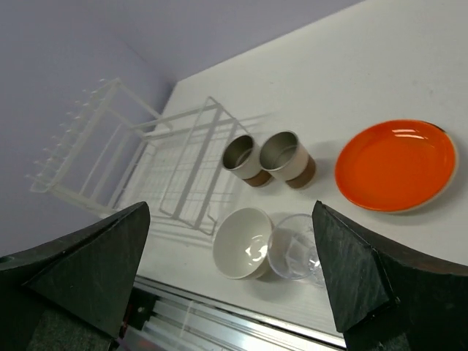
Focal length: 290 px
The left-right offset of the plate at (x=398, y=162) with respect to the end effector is 23 centimeters right.
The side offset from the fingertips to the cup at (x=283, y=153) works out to 8 centimeters right.
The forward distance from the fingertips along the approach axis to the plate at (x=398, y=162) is 19 centimeters.
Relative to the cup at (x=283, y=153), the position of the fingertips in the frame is lower.
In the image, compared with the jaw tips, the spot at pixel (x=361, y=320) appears lower.
